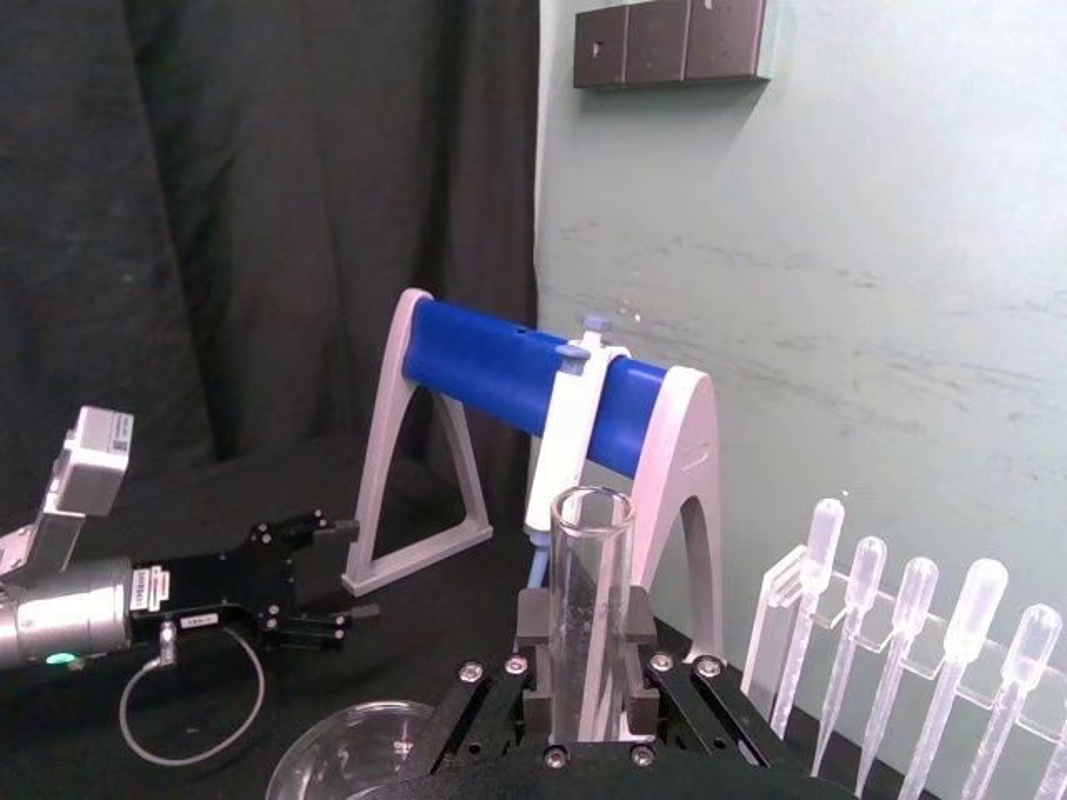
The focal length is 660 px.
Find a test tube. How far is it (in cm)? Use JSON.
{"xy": [591, 515], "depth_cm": 13.8}
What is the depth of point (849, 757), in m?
0.446
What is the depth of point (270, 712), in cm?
48.7
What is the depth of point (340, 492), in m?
0.809
